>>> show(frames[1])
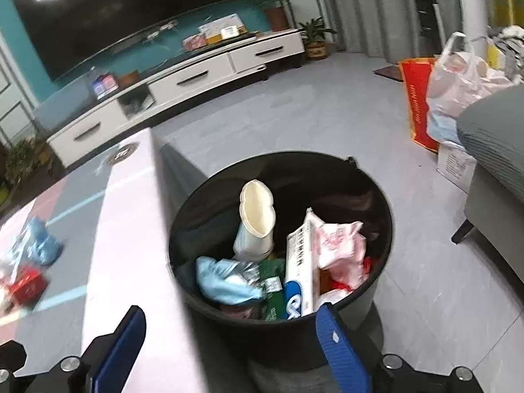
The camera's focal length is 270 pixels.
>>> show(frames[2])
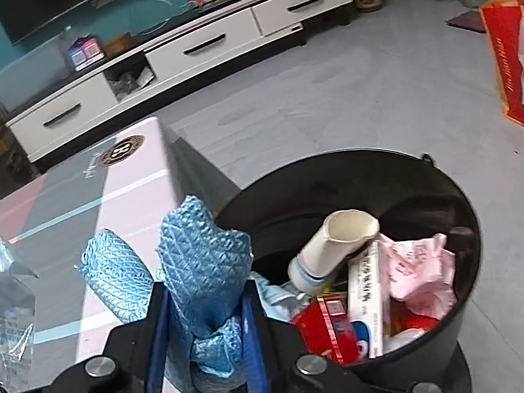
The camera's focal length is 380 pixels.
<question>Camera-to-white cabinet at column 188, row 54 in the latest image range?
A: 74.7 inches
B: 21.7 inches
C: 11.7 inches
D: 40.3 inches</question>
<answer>A: 74.7 inches</answer>
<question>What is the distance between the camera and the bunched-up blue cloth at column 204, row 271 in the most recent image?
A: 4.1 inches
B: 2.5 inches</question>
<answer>A: 4.1 inches</answer>
